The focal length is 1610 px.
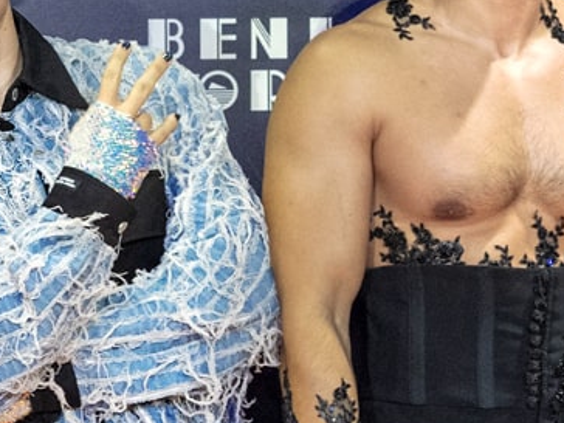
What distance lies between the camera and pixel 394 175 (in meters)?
2.52

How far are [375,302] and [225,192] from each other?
301 millimetres

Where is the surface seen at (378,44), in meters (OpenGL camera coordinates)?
(0.15, 0.27, -2.57)

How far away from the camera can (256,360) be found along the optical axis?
2.57m

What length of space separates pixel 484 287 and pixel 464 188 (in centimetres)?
16

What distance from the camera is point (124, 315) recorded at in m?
2.41

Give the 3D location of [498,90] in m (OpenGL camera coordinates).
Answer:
(0.34, 0.19, -2.57)

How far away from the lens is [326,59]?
2.55m

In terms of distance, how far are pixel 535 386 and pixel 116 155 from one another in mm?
760

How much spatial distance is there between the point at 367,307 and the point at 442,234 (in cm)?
17

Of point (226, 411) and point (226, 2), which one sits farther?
point (226, 2)

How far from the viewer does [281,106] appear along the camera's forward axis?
101 inches

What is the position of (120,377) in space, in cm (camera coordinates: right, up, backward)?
(-24, -25, -241)

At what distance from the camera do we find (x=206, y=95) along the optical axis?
8.74 ft

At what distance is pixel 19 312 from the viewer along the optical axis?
226cm

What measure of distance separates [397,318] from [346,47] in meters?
0.44

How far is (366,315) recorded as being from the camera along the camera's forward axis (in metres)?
2.60

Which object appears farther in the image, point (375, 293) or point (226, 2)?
point (226, 2)

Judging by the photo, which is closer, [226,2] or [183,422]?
[183,422]

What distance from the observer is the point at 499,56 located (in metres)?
2.60

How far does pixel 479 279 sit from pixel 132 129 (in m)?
0.60
